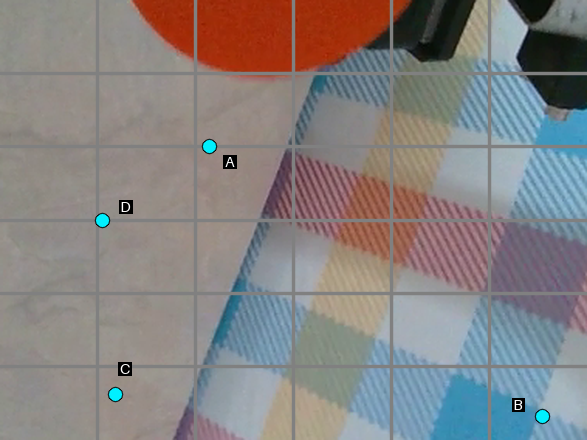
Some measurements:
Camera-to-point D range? About 0.464 m.
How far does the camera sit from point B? About 0.649 m.
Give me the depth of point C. About 0.562 m.
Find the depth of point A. About 0.567 m.
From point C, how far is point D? About 0.189 m.
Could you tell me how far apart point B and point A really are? About 0.428 m.
